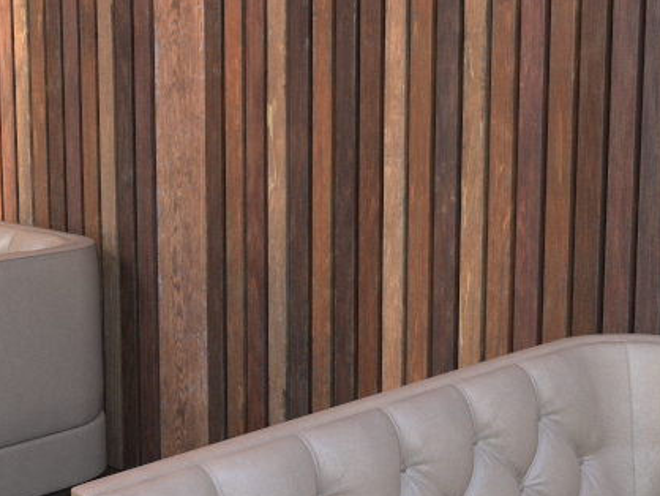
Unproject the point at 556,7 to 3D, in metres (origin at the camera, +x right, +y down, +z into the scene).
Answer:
(0.60, -0.63, 3.63)

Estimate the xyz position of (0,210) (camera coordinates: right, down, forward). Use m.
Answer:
(-1.24, -0.14, 5.44)

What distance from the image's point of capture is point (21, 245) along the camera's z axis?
5.03m

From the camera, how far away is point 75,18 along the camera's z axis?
16.4ft

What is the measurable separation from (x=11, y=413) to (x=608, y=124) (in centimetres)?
217

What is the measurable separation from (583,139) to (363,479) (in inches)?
52.9

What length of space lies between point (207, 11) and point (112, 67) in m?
0.52

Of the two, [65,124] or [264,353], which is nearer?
[264,353]

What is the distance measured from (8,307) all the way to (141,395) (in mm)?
666

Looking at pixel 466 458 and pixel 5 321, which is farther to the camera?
pixel 5 321

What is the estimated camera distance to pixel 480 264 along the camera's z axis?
12.8ft

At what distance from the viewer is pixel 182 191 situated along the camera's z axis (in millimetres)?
4748

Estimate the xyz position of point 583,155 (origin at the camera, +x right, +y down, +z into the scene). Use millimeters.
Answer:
(666, -243, 3630)

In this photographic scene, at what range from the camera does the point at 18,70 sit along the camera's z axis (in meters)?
5.26

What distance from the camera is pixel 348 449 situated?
267 cm

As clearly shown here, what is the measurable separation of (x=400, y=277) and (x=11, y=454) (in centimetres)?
144

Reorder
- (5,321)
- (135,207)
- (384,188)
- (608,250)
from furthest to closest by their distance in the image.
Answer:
(135,207) → (5,321) → (384,188) → (608,250)

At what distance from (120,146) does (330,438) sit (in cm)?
247

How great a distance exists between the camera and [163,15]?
15.4ft

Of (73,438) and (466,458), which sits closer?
(466,458)

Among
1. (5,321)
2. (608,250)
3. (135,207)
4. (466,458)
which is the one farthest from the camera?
(135,207)

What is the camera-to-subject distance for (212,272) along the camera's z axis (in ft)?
15.3

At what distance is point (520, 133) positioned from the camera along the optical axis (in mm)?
3761
